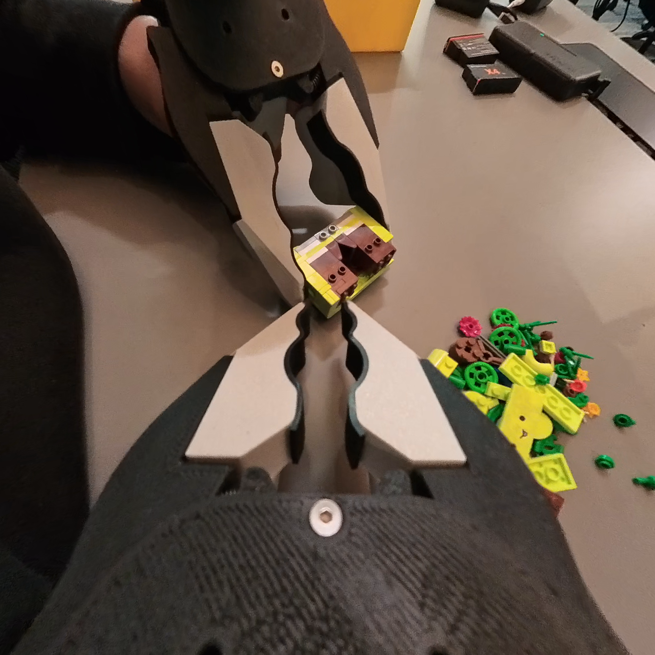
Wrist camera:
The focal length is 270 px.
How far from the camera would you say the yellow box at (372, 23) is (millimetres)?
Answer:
Approx. 301 millimetres.
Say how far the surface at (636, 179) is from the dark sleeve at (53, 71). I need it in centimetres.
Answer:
Approx. 48.7 centimetres.
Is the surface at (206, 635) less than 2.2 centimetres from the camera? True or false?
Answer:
False.
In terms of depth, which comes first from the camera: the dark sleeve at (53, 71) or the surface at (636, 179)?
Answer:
The dark sleeve at (53, 71).
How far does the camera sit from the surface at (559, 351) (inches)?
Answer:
Approx. 7.2 inches.
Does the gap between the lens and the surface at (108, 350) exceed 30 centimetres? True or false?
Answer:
False.
